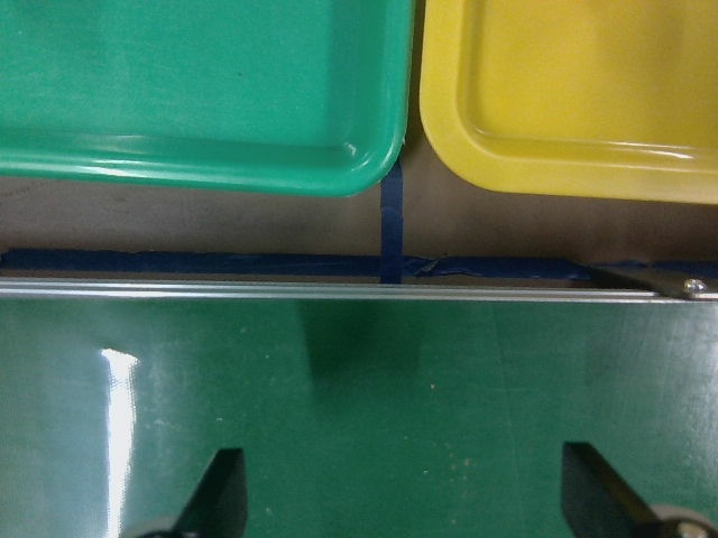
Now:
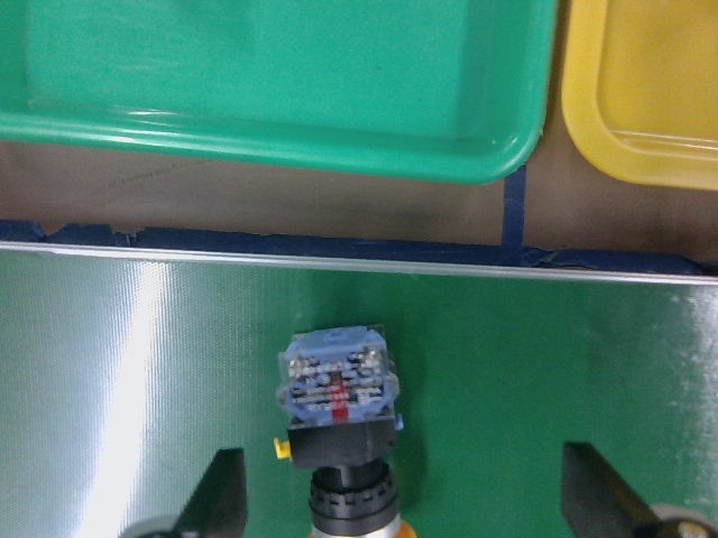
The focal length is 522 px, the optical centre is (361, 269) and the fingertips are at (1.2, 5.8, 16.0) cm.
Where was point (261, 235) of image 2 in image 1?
[130, 253]
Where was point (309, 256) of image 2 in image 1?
[181, 272]
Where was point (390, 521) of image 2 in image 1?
out of view
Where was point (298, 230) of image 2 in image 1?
[169, 246]
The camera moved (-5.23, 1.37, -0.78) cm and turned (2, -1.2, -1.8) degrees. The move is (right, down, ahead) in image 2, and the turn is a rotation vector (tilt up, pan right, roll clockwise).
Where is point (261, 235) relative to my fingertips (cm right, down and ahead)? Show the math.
In image 1: (130, 253)
Lens distortion: small
With the camera's turn undone = (130, 253) rotated by (-2, 1.2, 1.8) degrees = (143, 264)
Parallax in x = 143 − 261 = -118 px
Pixels from centre = 143 − 361 = -218 px
Depth = (focal length × move right − pixels from centre × move ahead) ÷ parallax = (522 × (-5.23) − (-218) × (-0.78)) ÷ (-118) = (-2730.06 − 170.04) ÷ (-118) = -2900.1 ÷ (-118) = 24.6 cm
Right of the camera = (x − centre x) × depth ÷ focal length = (261 − 361) × 24.6 ÷ 522 = -4.7 cm
Down from the camera = (y − centre y) × depth ÷ focal length = (235 − 269) × 24.6 ÷ 522 = -1.6 cm
Offset = (right, down, depth) − fingertips = (-4.7, -1.6, 24.6) − (1.2, 5.8, 16.0) = (-5.9, -7.4, 8.6) cm
If I closed now, would that point be between the fingertips? no
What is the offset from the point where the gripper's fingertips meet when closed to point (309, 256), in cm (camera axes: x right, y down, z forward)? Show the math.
In image 1: (181, 272)
Lens distortion: small
With the camera's turn undone = (181, 272) rotated by (-2, 1.2, 1.8) degrees = (193, 285)
Parallax in x = 193 − 309 = -116 px
Pixels from centre = 193 − 361 = -168 px
Depth = (focal length × move right − pixels from centre × move ahead) ÷ parallax = (522 × (-5.23) − (-168) × (-0.78)) ÷ (-116) = (-2730.06 − 131.04) ÷ (-116) = -2861.1 ÷ (-116) = 24.7 cm
Right of the camera = (x − centre x) × depth ÷ focal length = (309 − 361) × 24.7 ÷ 522 = -2.5 cm
Down from the camera = (y − centre y) × depth ÷ focal length = (256 − 269) × 24.7 ÷ 522 = -0.6 cm
Offset = (right, down, depth) − fingertips = (-2.5, -0.6, 24.7) − (1.2, 5.8, 16.0) = (-3.7, -6.4, 8.7) cm
If I closed now, would that point be between the fingertips? no
